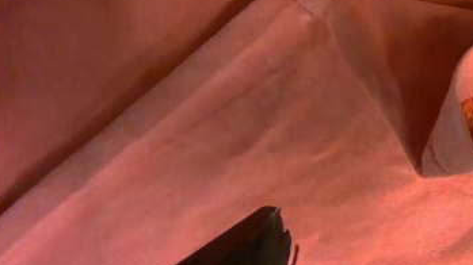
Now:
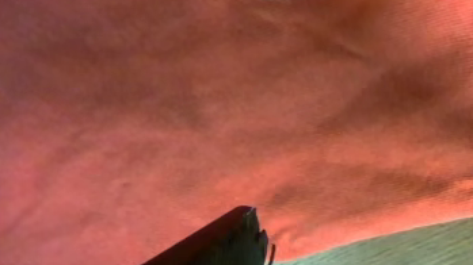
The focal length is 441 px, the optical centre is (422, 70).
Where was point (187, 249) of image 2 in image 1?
on the gripper
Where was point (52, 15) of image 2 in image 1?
[254, 179]
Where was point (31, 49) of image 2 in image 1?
[236, 203]
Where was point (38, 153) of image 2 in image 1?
out of view
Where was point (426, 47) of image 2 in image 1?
out of view
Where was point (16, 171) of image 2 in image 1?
out of view
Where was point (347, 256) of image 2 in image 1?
out of view
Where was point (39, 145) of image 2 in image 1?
out of view
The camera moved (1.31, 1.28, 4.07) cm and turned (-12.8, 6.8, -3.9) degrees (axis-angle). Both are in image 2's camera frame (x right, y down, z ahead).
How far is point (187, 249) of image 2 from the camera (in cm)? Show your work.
Match in image 1: it moves with the camera, so can't triangulate
Estimated depth ≈ 7.1 cm
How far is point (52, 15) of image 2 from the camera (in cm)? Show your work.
Match in image 1: (254, 179)
Lens distortion: too large to triangulate
Estimated depth ≈ 10.6 cm
